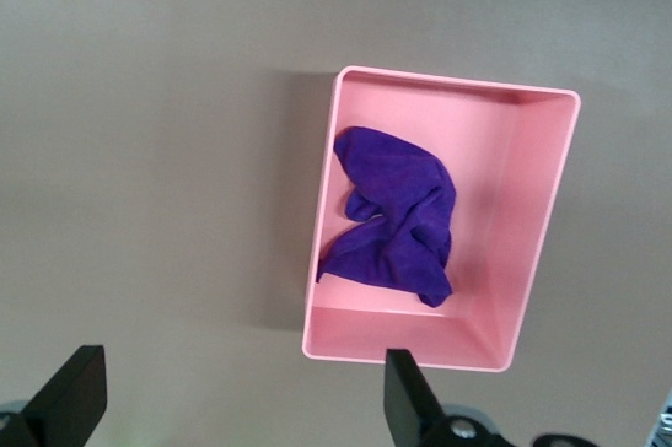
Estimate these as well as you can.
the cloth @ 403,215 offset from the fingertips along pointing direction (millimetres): 378
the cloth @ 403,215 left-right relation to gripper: right
